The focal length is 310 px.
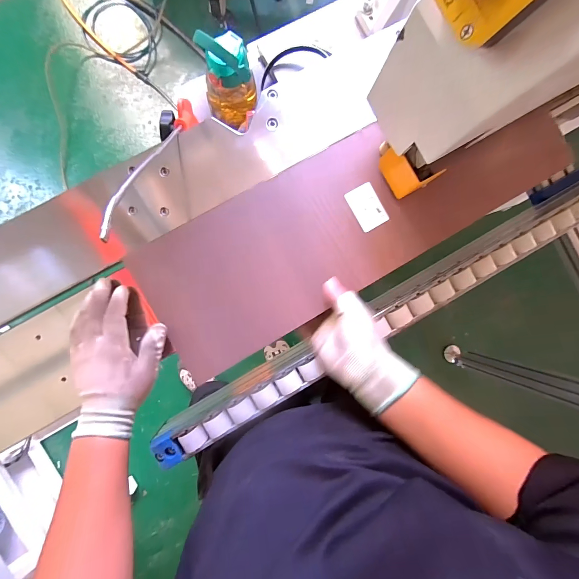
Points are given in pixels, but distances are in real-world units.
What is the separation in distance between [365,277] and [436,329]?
1326 millimetres

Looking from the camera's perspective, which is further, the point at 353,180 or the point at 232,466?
the point at 353,180

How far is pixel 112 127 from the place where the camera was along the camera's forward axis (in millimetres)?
1339

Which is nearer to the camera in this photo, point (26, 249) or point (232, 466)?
point (232, 466)

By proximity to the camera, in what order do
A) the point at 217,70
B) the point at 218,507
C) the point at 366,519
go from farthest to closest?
the point at 217,70, the point at 218,507, the point at 366,519

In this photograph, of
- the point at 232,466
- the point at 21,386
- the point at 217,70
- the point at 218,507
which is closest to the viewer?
the point at 218,507

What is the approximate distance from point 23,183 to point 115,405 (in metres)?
1.423

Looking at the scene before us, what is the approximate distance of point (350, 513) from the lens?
0.241 metres

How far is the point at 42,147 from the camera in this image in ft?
4.346

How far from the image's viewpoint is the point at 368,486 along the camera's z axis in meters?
0.269

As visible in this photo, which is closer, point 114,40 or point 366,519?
point 366,519

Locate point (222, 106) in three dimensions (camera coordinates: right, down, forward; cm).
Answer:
(-15.9, -43.7, 73.9)

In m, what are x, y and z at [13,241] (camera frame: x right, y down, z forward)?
(-0.356, -0.063, 0.400)

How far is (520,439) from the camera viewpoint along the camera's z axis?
0.331m

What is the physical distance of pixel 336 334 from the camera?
0.391 metres

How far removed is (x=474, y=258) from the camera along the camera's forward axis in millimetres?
481

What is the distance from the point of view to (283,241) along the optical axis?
0.429m

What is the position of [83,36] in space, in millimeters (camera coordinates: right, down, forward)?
(-903, -1109, 1356)

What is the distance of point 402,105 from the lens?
13.01 inches

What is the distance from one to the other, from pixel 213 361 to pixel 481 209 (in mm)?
482

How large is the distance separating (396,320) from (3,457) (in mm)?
1578

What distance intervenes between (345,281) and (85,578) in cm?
41.8

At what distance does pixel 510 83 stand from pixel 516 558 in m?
0.328
